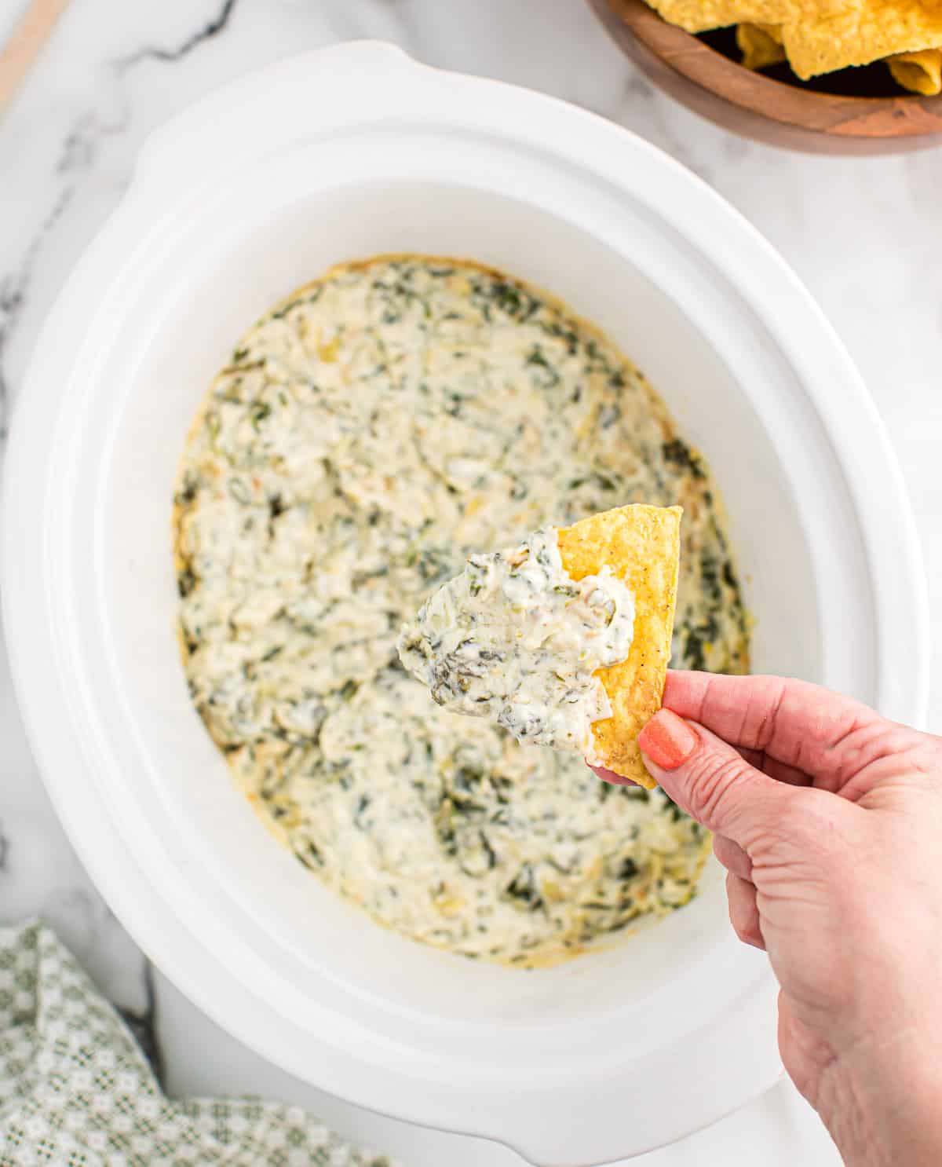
The tortilla chip at (653, 617) sits 39.8 centimetres from the camera.
Along the camera's viewing axis, pixel (115, 410) is 43.0 centimetres out.
Seen from the camera, pixel (222, 983) lies at a depth of 42.8 centimetres.
How much farther pixel (350, 758) is than pixel (596, 582) from the camera: 7.9 centimetres.
